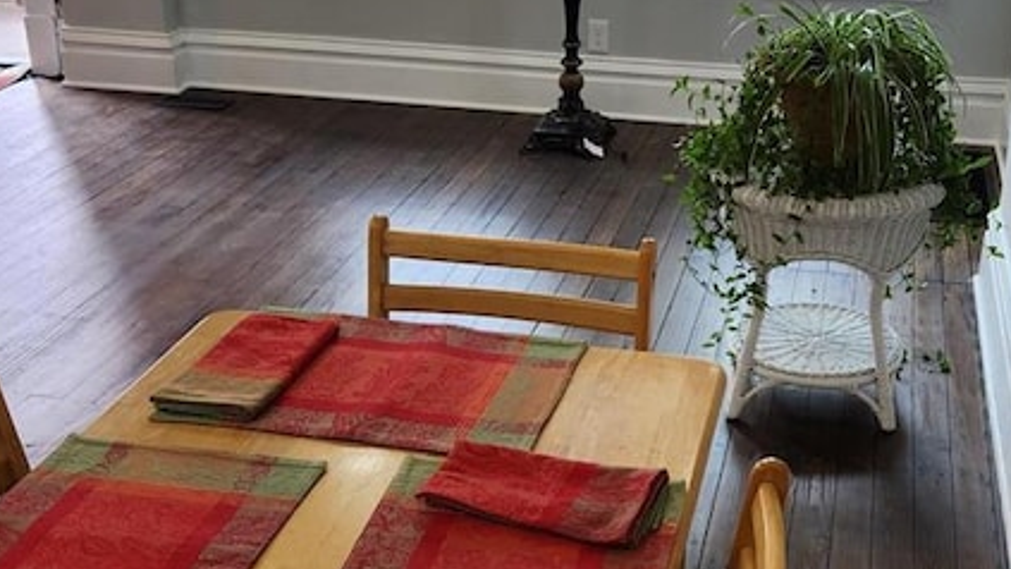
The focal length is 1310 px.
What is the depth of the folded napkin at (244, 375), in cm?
153.7
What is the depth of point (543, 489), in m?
1.295
